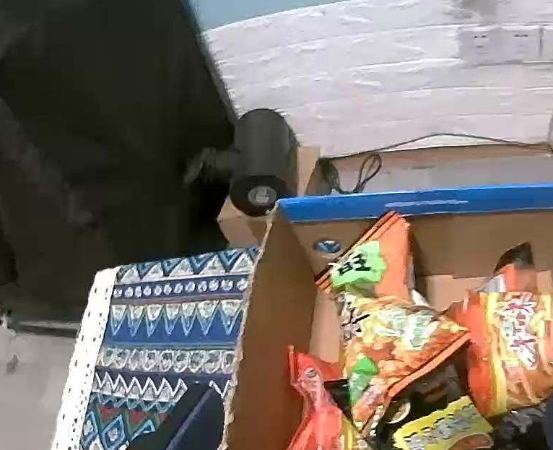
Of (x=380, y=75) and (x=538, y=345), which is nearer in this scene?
(x=538, y=345)

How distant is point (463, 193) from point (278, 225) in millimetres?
138

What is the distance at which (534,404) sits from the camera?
0.696 feet

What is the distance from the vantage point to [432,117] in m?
0.917

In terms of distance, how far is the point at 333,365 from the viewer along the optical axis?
31.7 cm

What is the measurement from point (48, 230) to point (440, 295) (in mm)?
531

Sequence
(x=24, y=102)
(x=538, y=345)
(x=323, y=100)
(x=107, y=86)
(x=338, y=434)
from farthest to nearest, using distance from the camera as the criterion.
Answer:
1. (x=323, y=100)
2. (x=107, y=86)
3. (x=24, y=102)
4. (x=338, y=434)
5. (x=538, y=345)

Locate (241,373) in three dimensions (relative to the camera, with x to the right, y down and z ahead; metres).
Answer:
(-0.024, 0.089, 0.259)

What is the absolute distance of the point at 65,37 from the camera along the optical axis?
0.507 metres

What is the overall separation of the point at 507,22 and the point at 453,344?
2.523 feet

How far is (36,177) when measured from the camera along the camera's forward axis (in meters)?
0.514

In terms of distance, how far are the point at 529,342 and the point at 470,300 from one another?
0.167 ft

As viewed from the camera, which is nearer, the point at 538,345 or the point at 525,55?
the point at 538,345

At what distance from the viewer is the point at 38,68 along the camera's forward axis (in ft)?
1.549

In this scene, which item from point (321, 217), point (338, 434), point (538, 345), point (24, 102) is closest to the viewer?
point (538, 345)

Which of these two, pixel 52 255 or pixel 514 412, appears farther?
pixel 52 255

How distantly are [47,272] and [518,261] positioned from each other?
2.215 ft

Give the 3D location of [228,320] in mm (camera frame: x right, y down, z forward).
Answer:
(-49, 91, 427)

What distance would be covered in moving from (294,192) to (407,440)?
0.700 m

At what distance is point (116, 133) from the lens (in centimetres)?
63.2

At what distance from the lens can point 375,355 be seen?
21.9cm

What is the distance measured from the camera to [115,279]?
0.504 m

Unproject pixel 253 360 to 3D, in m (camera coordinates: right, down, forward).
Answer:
(-0.017, 0.085, 0.275)
